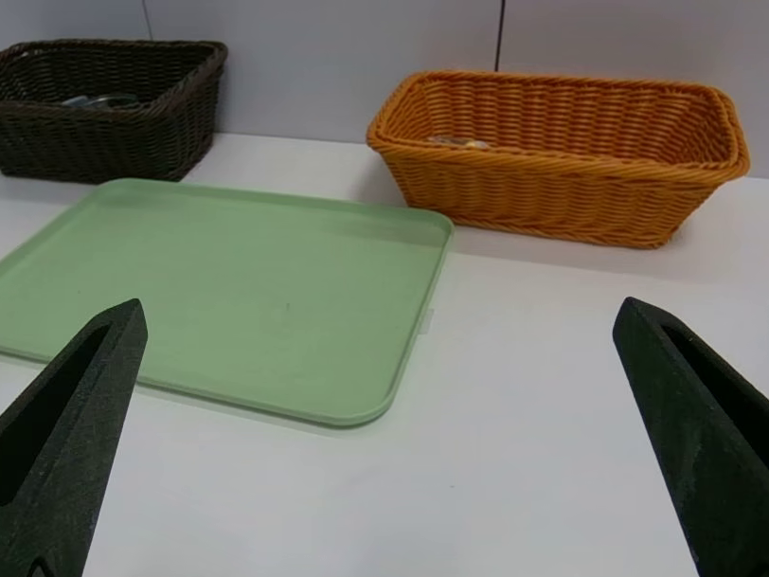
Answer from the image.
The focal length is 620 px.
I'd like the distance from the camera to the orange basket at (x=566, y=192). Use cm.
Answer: 49.3 cm
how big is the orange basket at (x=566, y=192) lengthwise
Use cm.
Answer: 27.2 cm
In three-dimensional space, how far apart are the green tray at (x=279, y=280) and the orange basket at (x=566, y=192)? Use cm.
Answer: 24.3 cm
